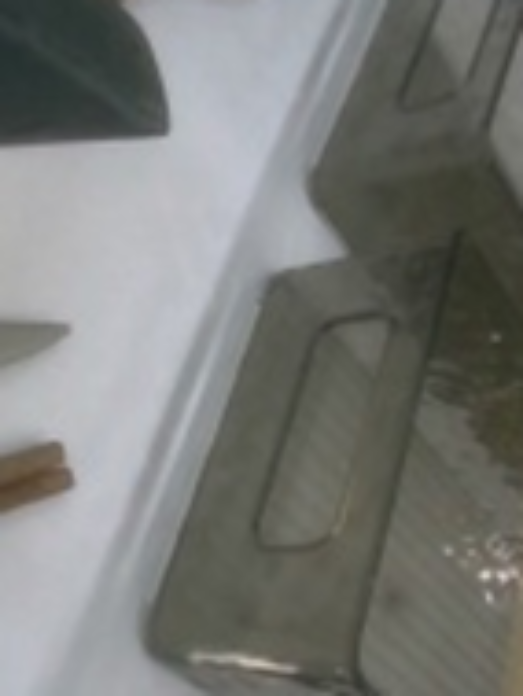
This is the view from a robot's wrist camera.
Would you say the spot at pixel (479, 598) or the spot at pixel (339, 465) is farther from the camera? spot at pixel (479, 598)
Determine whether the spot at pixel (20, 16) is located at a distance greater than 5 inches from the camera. Nope
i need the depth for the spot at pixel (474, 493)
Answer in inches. 18.6
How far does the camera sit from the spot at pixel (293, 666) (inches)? 10.4
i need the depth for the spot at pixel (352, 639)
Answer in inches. 10.0
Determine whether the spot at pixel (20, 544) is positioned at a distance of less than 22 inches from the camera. Yep
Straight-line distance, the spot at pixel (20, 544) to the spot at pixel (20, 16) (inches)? 8.6
